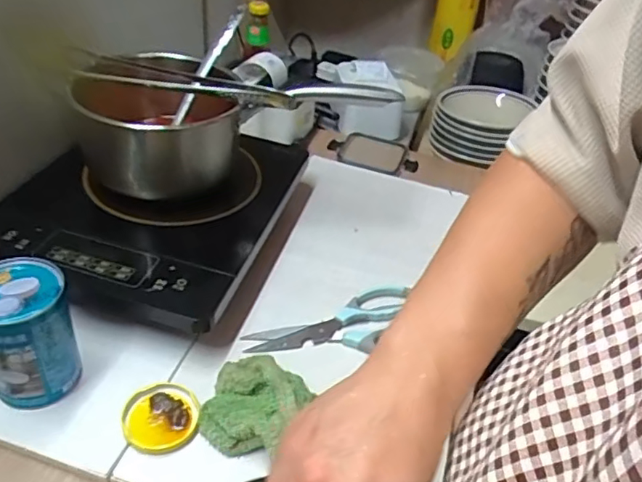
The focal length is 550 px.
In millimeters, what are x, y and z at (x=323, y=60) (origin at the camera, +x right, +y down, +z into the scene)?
(5, -360, 1097)

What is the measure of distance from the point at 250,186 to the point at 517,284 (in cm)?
41.7

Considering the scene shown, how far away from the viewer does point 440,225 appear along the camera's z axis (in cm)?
77.7

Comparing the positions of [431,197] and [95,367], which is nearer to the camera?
[95,367]

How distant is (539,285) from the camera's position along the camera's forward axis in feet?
1.130

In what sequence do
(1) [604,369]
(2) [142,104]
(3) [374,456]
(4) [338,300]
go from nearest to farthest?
1. (1) [604,369]
2. (3) [374,456]
3. (4) [338,300]
4. (2) [142,104]

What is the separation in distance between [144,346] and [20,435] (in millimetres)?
131

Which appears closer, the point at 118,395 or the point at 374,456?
the point at 374,456

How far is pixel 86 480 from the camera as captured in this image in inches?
17.86

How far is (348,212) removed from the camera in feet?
2.547

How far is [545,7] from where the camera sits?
1143 millimetres

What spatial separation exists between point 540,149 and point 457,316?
12.3cm

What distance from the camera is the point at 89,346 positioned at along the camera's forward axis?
0.535 m

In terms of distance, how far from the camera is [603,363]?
22.9 cm

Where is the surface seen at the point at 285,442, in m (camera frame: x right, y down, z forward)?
(-0.019, 0.109, 0.298)

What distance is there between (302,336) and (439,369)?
28.5cm

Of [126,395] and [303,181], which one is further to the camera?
[303,181]

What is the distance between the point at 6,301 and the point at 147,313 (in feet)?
0.410

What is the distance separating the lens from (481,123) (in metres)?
0.974

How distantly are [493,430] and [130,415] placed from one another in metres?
0.328

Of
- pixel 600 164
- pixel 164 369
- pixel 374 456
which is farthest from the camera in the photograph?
pixel 164 369

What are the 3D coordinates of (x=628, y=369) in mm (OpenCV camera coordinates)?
(122, 51, 218)

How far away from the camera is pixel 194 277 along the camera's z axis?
55.2cm
